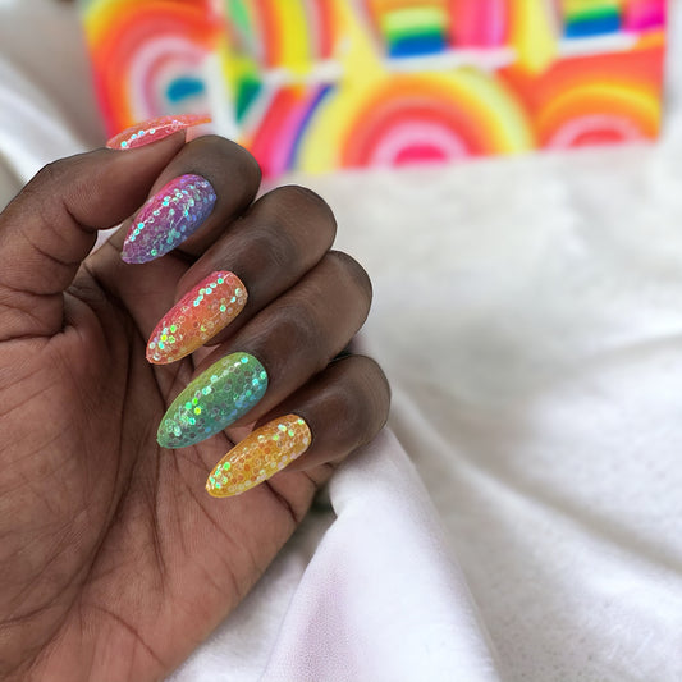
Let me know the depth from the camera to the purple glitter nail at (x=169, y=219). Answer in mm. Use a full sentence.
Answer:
The photo places the purple glitter nail at (x=169, y=219) at a depth of 270mm.
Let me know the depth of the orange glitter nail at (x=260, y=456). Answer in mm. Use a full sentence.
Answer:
The photo places the orange glitter nail at (x=260, y=456) at a depth of 266mm.
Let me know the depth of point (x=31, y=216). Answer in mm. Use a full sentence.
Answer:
The photo places point (x=31, y=216) at a depth of 279mm.
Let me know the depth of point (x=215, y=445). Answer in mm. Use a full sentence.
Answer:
The photo places point (x=215, y=445) at a depth of 301mm.
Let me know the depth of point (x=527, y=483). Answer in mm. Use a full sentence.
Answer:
The photo places point (x=527, y=483) at a depth of 342mm.
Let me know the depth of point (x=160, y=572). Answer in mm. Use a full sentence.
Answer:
The photo places point (x=160, y=572) at a depth of 291mm.
